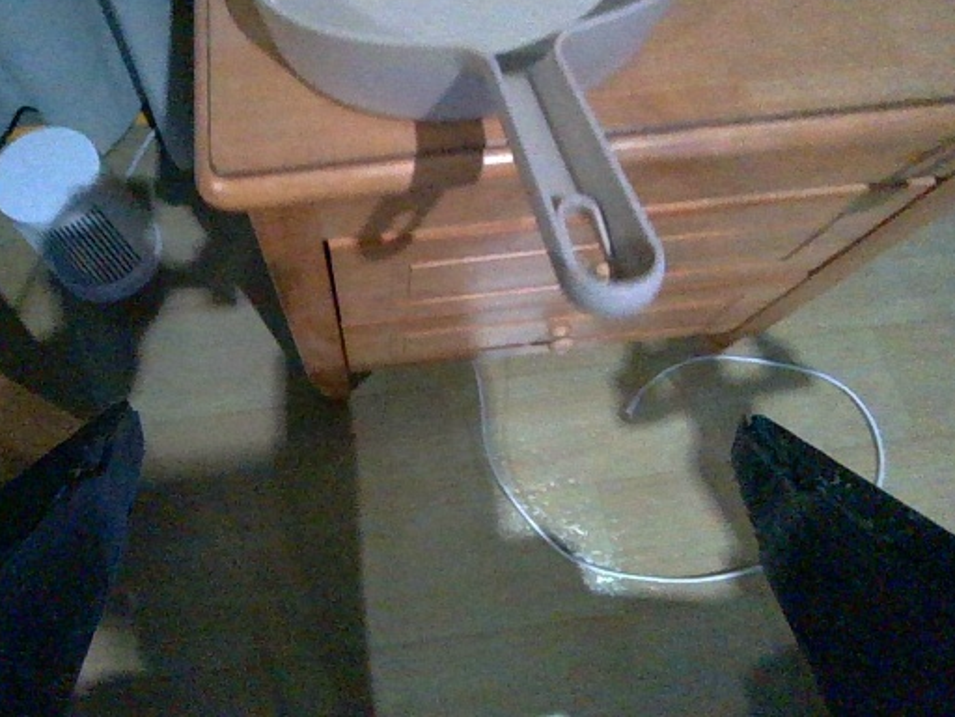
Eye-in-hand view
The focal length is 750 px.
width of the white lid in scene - 11 cm
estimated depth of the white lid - 74 cm
